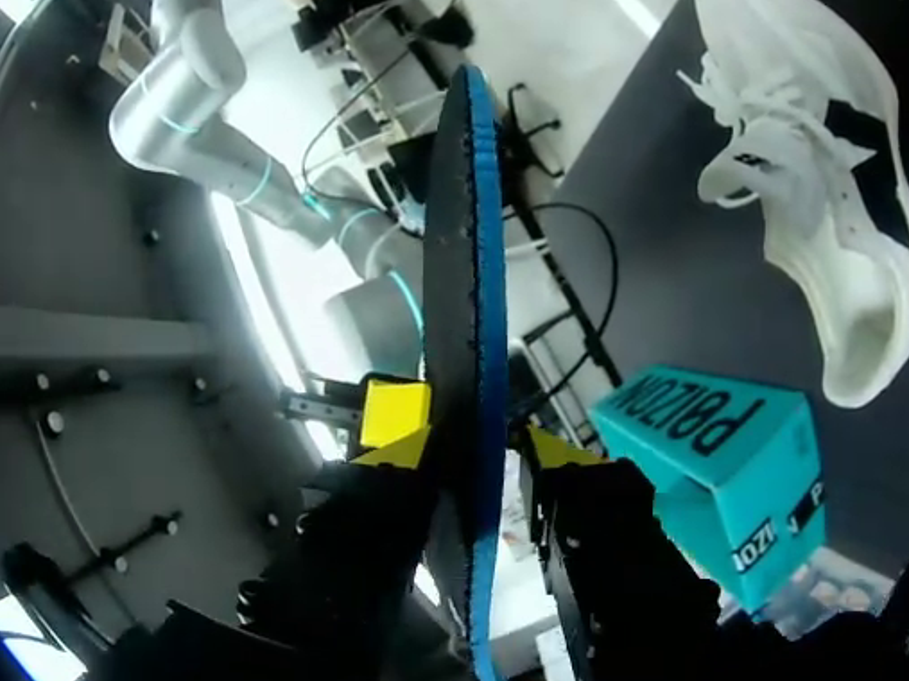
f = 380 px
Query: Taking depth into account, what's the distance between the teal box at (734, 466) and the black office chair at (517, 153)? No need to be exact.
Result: approx. 252 cm
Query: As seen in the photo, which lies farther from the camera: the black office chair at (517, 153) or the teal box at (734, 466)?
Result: the black office chair
